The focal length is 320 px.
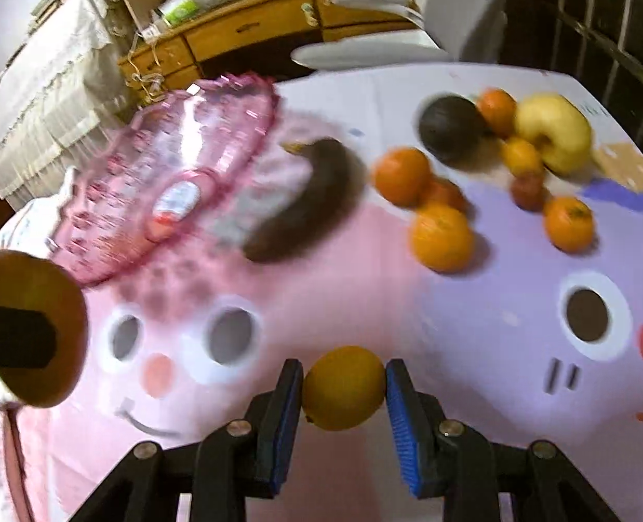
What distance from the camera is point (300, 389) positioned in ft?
0.37

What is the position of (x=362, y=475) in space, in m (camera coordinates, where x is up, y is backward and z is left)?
(-0.117, -0.145, -0.021)

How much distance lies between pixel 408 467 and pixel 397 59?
1.539 feet

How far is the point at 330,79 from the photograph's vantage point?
0.39 m

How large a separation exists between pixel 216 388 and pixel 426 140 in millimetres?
240

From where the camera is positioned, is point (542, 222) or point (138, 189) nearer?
point (542, 222)

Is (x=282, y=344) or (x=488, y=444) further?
(x=282, y=344)

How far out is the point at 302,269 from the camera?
0.23 metres

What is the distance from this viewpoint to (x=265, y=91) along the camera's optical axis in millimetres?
264

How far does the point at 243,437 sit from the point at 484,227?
20.8 cm

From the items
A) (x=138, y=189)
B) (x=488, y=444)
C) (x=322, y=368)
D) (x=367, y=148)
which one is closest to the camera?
(x=488, y=444)

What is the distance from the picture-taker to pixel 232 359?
202 mm

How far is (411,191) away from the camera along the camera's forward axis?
8.39 inches

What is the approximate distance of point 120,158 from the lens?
0.33 m

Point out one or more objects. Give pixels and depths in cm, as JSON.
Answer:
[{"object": "dark banana", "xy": [300, 208], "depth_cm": 22.5}, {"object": "pink scalloped plastic fruit plate", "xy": [175, 172], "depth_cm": 33.9}, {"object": "small yellow-orange citrus", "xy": [344, 387], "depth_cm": 10.9}, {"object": "wooden dresser", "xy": [248, 32], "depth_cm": 90.0}, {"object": "dark avocado", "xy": [452, 128], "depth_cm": 21.3}, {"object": "yellow apple", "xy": [556, 133], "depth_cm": 18.3}]

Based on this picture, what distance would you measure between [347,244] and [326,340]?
0.07 metres

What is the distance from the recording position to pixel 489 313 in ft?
0.58

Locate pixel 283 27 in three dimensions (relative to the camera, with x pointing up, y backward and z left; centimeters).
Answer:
(81.9, -88.5, 14.8)
